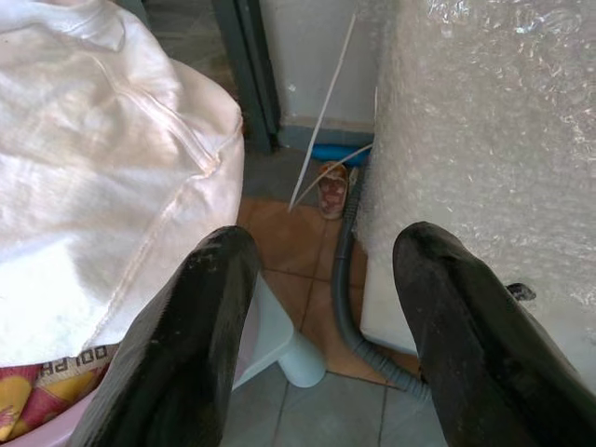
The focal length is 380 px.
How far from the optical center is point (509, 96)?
185 millimetres

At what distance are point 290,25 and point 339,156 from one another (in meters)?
0.319

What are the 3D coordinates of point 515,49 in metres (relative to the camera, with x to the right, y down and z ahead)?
(0.096, -0.078, 0.169)

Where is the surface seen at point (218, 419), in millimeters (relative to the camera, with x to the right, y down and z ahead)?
(-16, 37, 70)

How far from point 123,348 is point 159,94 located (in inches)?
7.72

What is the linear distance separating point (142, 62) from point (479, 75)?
0.636ft

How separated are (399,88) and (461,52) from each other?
0.130 feet

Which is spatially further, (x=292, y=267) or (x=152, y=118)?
(x=292, y=267)

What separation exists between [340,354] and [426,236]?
75.6 centimetres

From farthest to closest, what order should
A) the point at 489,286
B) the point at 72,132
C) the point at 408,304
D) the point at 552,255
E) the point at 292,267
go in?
the point at 292,267
the point at 552,255
the point at 72,132
the point at 408,304
the point at 489,286

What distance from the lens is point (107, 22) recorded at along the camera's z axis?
9.27 inches

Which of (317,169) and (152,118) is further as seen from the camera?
(317,169)

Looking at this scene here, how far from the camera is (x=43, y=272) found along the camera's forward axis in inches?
6.89

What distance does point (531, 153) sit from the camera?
0.659ft

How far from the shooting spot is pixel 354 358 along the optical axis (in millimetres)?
785

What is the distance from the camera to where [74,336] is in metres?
0.185

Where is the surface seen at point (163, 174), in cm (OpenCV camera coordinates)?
(-7.6, -2.7, 20.6)

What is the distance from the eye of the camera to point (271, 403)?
75.9 centimetres

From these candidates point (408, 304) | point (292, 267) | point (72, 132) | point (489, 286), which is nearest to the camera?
point (489, 286)

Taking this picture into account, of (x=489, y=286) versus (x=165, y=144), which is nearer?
(x=489, y=286)

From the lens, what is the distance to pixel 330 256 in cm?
88.1

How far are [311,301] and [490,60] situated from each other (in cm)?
71.8

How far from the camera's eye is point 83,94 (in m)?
0.207
